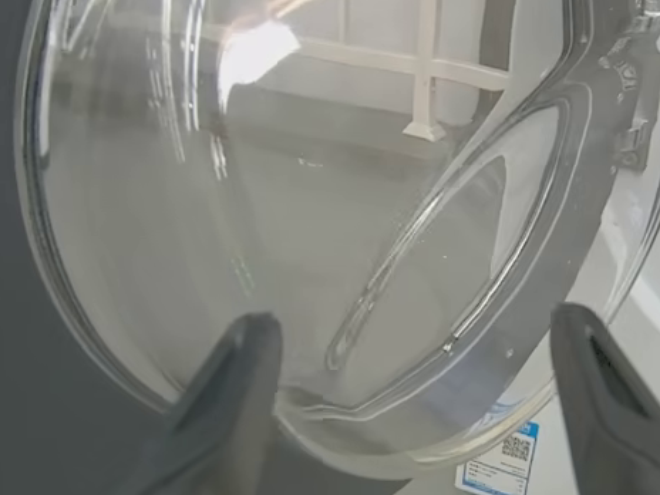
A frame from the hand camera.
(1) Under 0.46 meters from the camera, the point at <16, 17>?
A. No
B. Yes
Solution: B
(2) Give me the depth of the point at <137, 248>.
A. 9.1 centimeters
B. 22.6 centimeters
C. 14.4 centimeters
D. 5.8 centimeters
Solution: B
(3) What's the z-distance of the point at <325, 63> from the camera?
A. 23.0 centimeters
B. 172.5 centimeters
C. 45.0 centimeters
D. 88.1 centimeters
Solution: A
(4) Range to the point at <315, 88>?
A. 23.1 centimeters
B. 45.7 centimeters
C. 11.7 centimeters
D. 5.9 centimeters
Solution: A
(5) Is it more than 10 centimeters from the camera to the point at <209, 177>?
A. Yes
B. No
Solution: A
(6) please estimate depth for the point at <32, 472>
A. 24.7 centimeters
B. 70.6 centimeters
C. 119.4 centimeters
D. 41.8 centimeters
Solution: A
